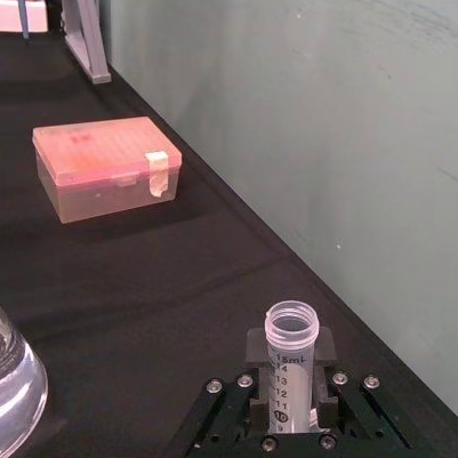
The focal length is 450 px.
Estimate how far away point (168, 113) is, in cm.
136.6
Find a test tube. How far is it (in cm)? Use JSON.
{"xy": [291, 321], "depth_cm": 15.0}
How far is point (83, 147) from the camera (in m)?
0.411
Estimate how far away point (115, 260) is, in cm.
38.1
